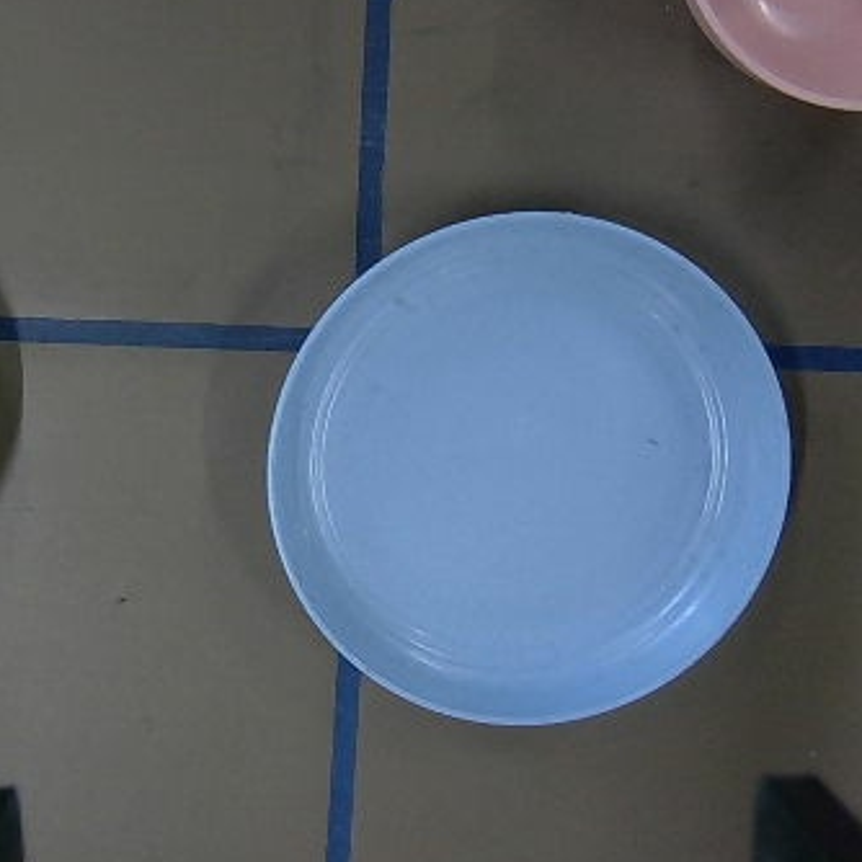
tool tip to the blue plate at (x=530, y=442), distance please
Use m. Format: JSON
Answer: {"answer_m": 0.332}
